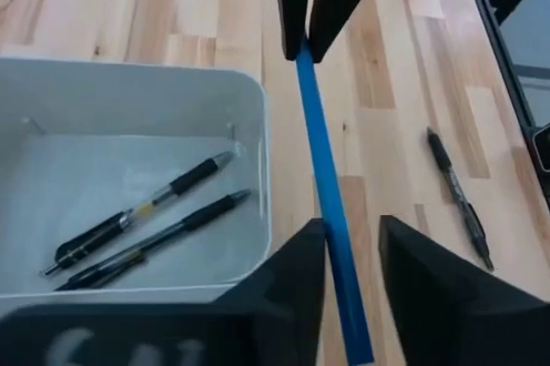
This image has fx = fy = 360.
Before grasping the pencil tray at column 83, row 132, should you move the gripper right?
No.
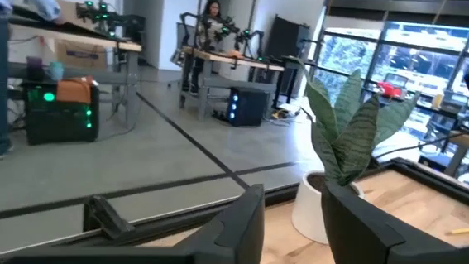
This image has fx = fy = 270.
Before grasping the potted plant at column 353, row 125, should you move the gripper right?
Yes.
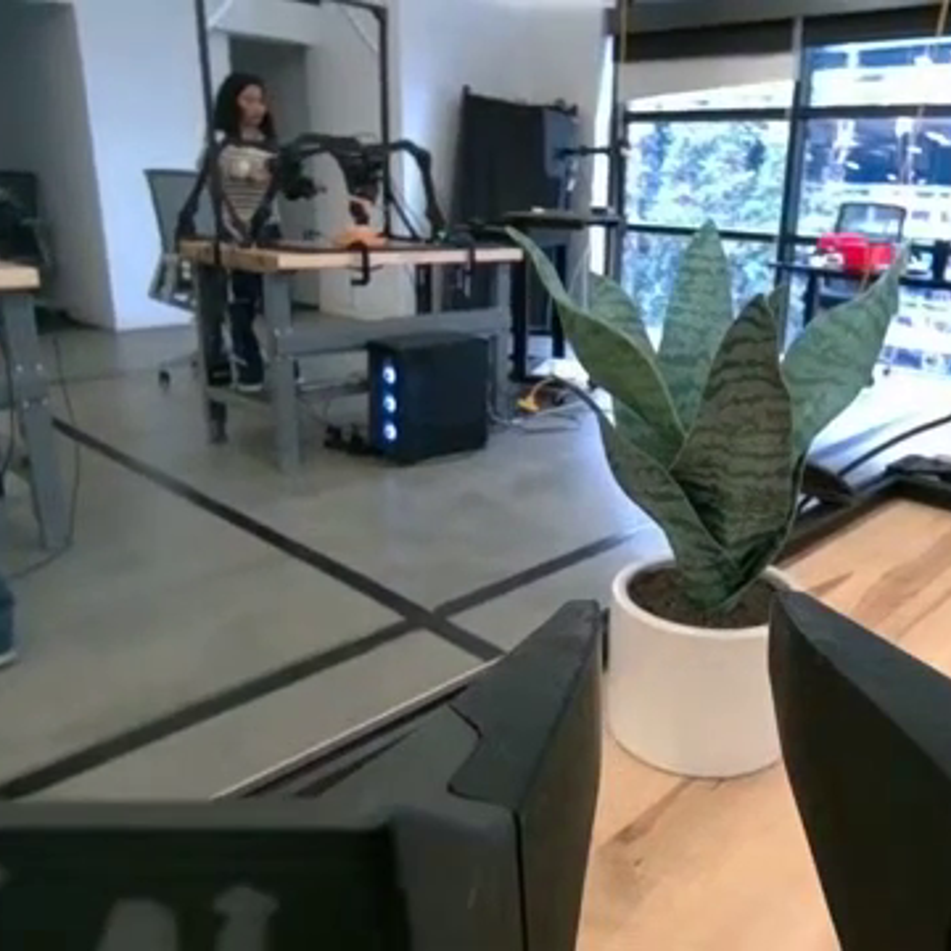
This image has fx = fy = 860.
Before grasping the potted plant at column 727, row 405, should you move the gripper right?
Yes.
